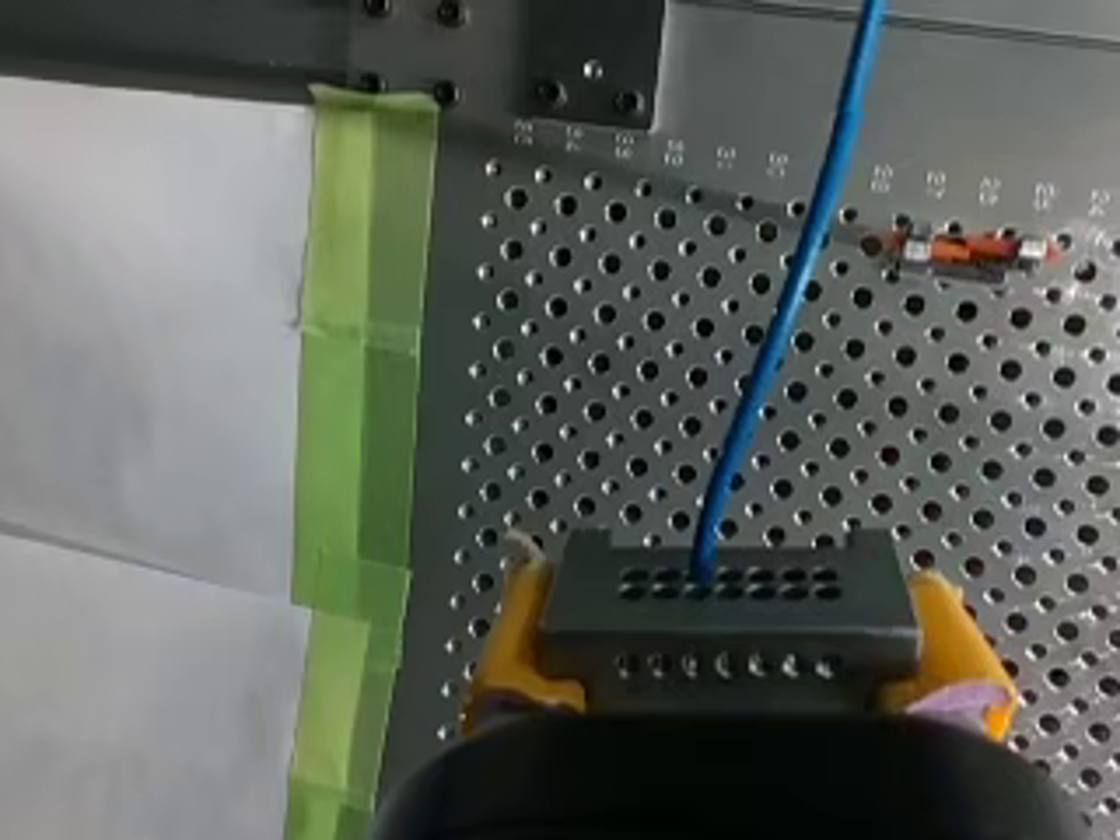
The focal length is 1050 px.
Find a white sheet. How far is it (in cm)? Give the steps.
Location: (134, 187)
Edge pixels: (117, 553), (141, 92)
Apparent size = √((141 − 117)² + (553 − 92)²) = 462 px
Actual size ≈ 19.8 cm
Depth = focal length × actual size ÷ apparent size = 1050 × 19.8 ÷ 462 = 45.0 cm
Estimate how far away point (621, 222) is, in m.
0.41
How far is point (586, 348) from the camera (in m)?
0.42
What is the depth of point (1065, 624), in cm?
42.6
